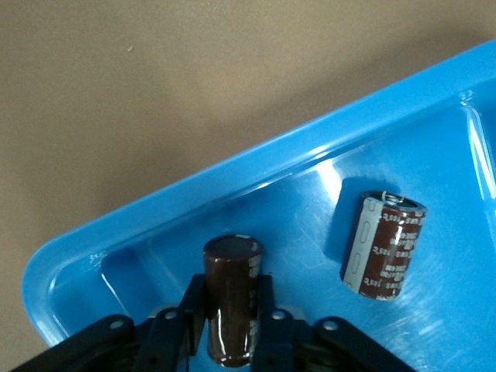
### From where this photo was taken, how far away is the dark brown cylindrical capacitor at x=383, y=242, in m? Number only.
0.134

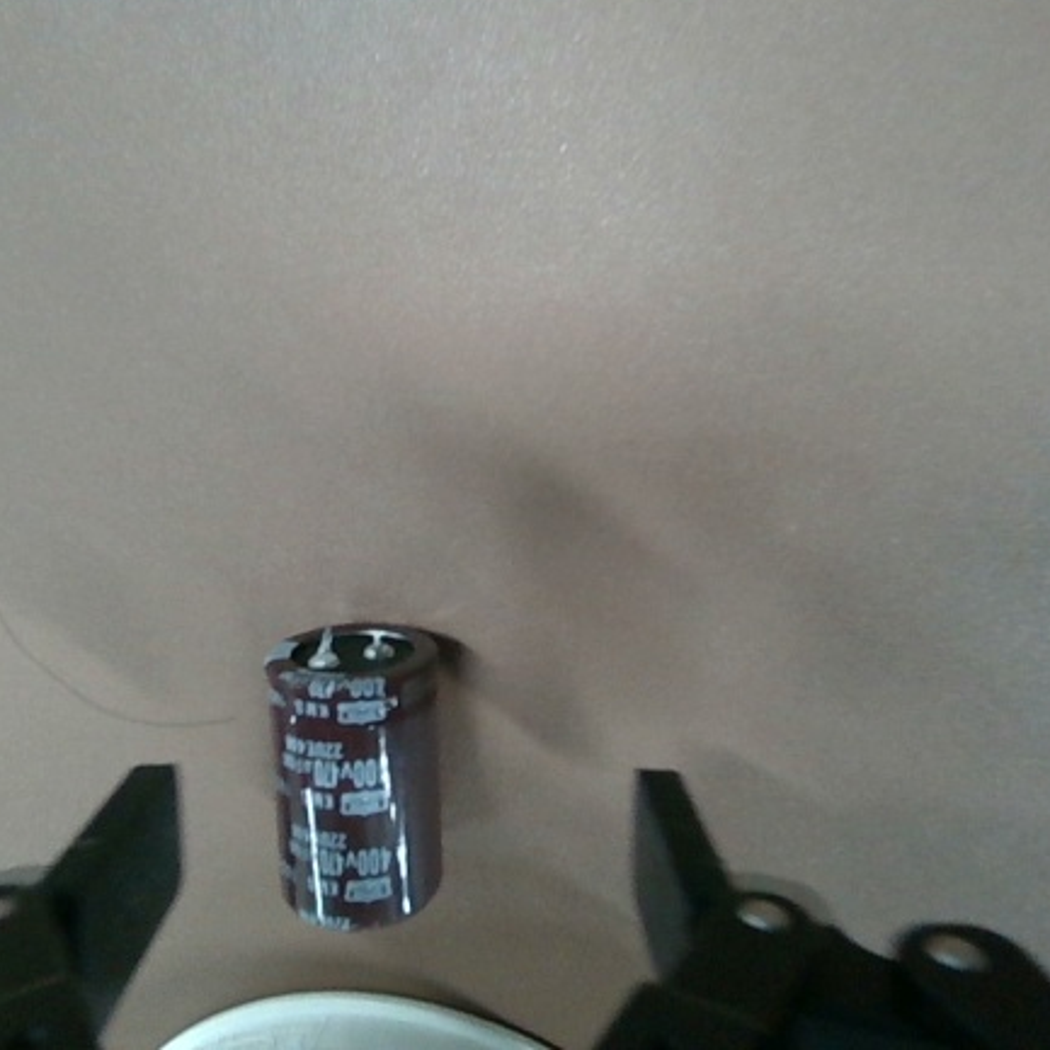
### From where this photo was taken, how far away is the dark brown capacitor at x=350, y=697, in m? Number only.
0.154

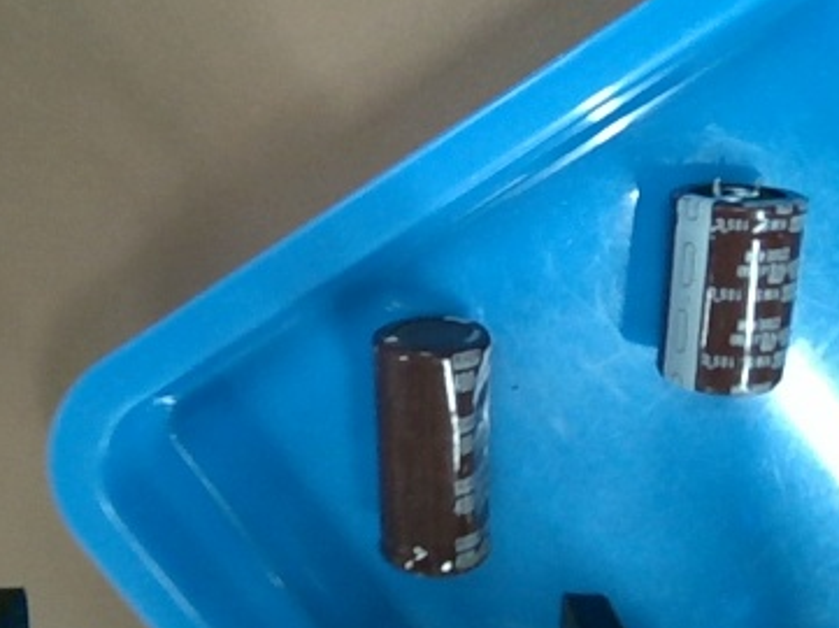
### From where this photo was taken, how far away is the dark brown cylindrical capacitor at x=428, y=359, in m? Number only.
0.212

